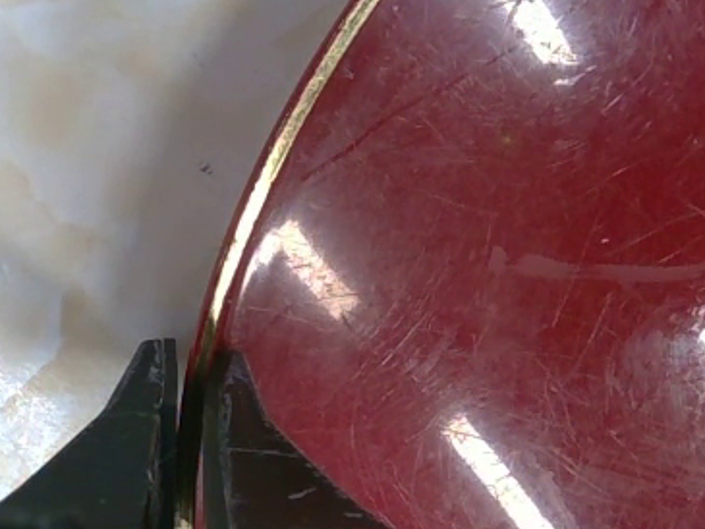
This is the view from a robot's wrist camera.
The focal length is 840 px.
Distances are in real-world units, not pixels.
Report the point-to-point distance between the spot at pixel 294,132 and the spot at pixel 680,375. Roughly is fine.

about 95 millimetres

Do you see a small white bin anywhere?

no

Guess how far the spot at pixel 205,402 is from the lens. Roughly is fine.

about 116 millimetres

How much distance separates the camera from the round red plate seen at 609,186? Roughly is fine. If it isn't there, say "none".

about 158 millimetres

